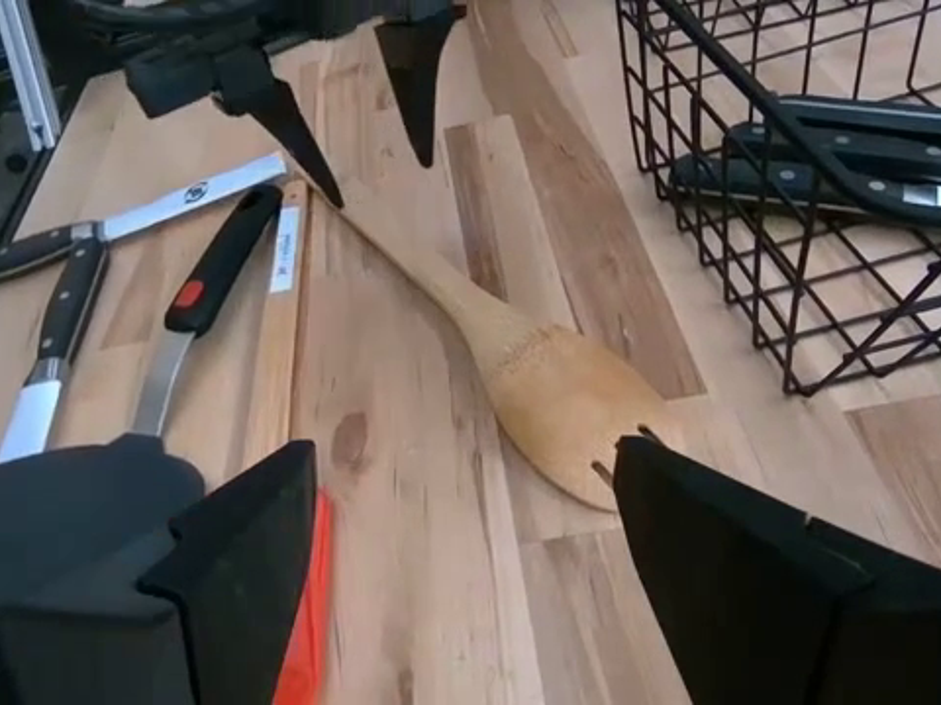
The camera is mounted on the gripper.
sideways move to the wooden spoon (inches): right by 2
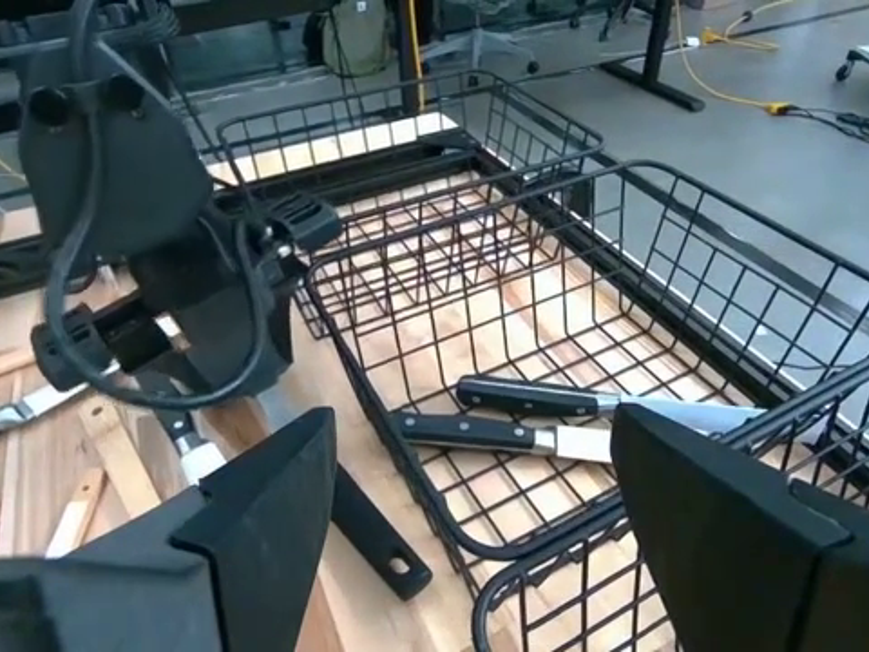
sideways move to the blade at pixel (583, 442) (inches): right by 4
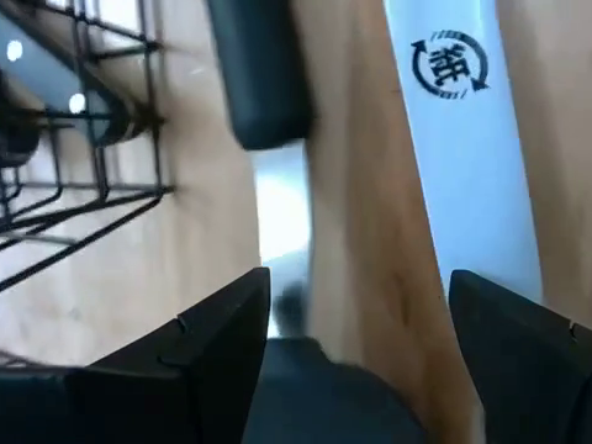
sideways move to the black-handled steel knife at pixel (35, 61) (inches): left by 5
